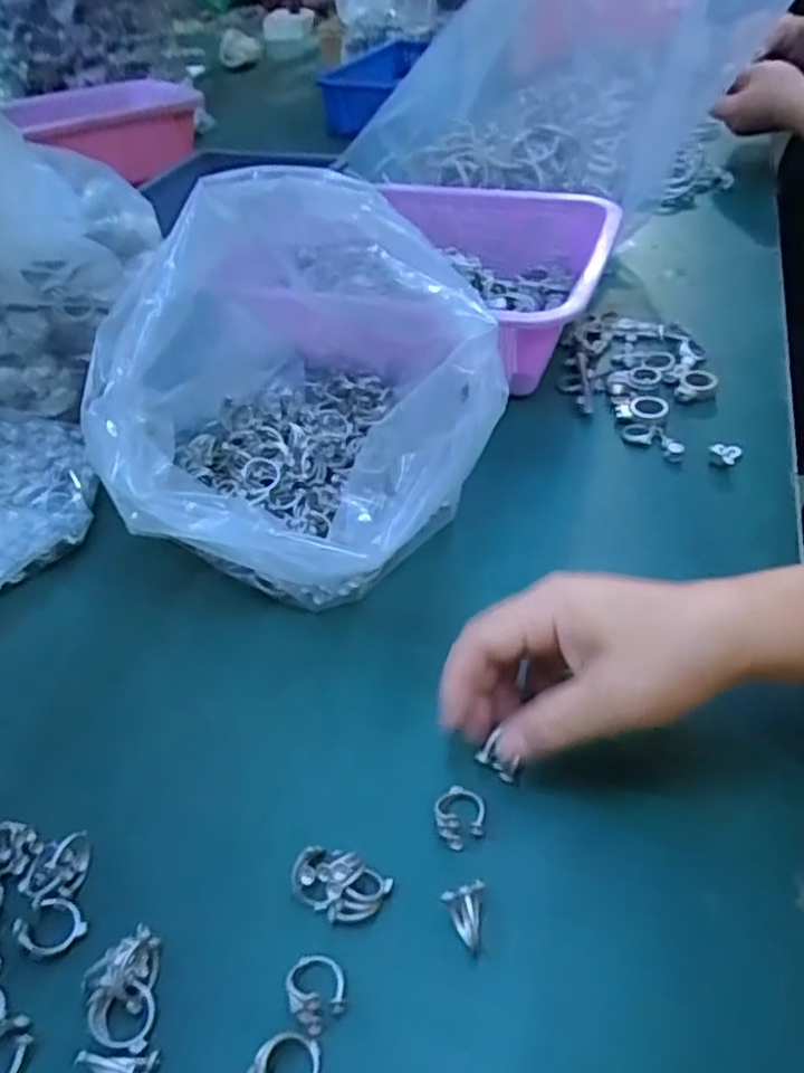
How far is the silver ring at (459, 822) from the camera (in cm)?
32.2
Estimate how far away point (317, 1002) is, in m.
0.27
